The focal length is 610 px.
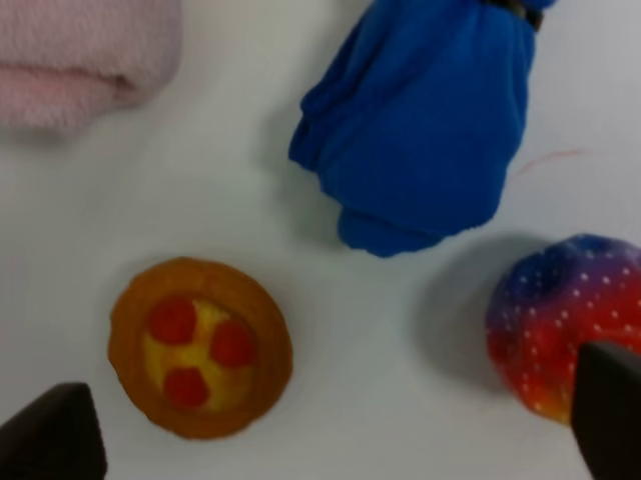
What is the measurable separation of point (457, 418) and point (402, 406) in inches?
0.93

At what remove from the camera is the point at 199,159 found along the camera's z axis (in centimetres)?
25.6

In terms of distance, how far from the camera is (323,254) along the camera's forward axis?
0.257m

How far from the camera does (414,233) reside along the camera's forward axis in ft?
0.653

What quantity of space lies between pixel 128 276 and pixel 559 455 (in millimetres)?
200

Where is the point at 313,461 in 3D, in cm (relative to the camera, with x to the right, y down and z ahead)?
(-0.3, 10.1, 27.5)

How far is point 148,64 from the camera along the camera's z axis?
7.53 inches

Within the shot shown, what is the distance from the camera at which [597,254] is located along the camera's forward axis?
0.653ft

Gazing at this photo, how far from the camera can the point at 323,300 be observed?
0.260 meters

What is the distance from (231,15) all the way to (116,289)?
0.417 feet

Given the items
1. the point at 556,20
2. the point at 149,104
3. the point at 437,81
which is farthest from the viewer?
the point at 149,104

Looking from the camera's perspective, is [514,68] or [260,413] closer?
[514,68]

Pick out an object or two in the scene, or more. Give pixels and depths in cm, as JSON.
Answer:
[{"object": "tart", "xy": [201, 346], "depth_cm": 23.6}, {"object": "red-yellow ball", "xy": [562, 325], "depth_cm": 19.0}, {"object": "blue towel", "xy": [427, 129], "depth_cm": 18.4}]

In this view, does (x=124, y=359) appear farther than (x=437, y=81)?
Yes

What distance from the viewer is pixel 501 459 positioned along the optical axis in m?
0.264

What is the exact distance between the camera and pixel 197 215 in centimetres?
26.0

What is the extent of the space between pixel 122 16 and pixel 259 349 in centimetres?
12.5

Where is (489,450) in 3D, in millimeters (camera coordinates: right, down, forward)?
(72, 92, 263)
